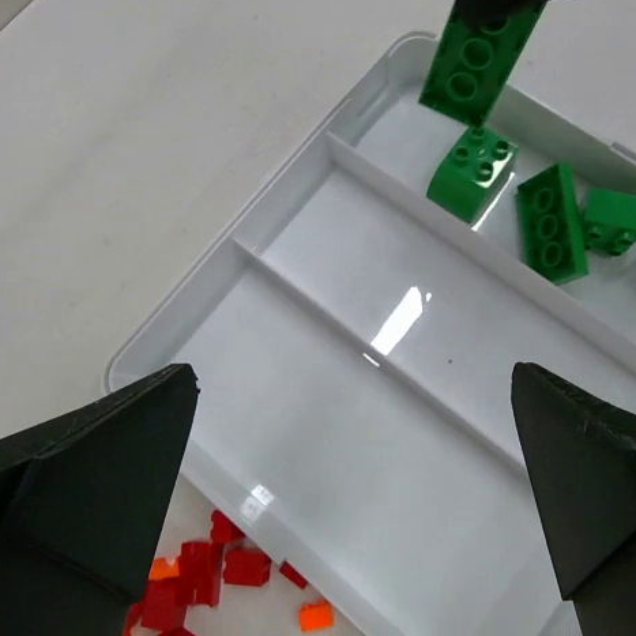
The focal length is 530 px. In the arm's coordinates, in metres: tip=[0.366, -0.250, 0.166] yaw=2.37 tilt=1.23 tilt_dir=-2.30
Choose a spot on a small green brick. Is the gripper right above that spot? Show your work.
Small green brick: pixel (549, 221)
Spot straight below the gripper: (390, 435)
Offset right in the image ≈ 0.091 m
Offset up in the image ≈ 0.110 m
Image right, in the arm's axes = (cos(yaw), sin(yaw)) = (cos(2.37), sin(2.37)) = (-0.717, 0.697)
Image up, in the arm's axes = (-sin(yaw), cos(yaw)) = (-0.697, -0.717)
Move = offset right × image right + offset up × image up = 0.091 × (-0.717, 0.697) + 0.110 × (-0.697, -0.717) = (-0.142, -0.015) m
Goal = tip + move = (0.366, -0.250) + (-0.142, -0.015) = (0.224, -0.265) m
Length of the move = √((-0.142)² + (-0.015)²) = 0.143 m
Lined up (within 0.02 m)? 0.143 ≥ 0.02, so no
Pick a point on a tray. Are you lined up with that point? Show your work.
Tray: pixel (353, 326)
Spot straight below the gripper: (390, 435)
Offset right in the image ≈ -0.020 m
Offset up in the image ≈ 0.061 m
Image right, in the arm's axes = (cos(yaw), sin(yaw)) = (cos(2.37), sin(2.37)) = (-0.717, 0.697)
Image up, in the arm's axes = (-sin(yaw), cos(yaw)) = (-0.697, -0.717)
Move = offset right × image right + offset up × image up = -0.020 × (-0.717, 0.697) + 0.061 × (-0.697, -0.717) = (-0.028, -0.058) m
Goal = tip + move = (0.366, -0.250) + (-0.028, -0.058) = (0.338, -0.308) m
Length of the move = √((-0.028)² + (-0.058)²) = 0.064 m
Lined up (within 0.02 m)? 0.064 ≥ 0.02, so no
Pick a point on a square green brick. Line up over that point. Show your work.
Square green brick: pixel (616, 219)
Spot straight below the gripper: (390, 435)
Offset right in the image ≈ 0.120 m
Offset up in the image ≈ 0.102 m
Image right, in the arm's axes = (cos(yaw), sin(yaw)) = (cos(2.37), sin(2.37)) = (-0.717, 0.697)
Image up, in the arm's axes = (-sin(yaw), cos(yaw)) = (-0.697, -0.717)
Move = offset right × image right + offset up × image up = 0.120 × (-0.717, 0.697) + 0.102 × (-0.697, -0.717) = (-0.157, 0.011) m
Goal = tip + move = (0.366, -0.250) + (-0.157, 0.011) = (0.209, -0.239) m
Length of the move = √((-0.157)² + 0.011²) = 0.157 m
Already lined up (within 0.02 m)? 0.157 ≥ 0.02, so no
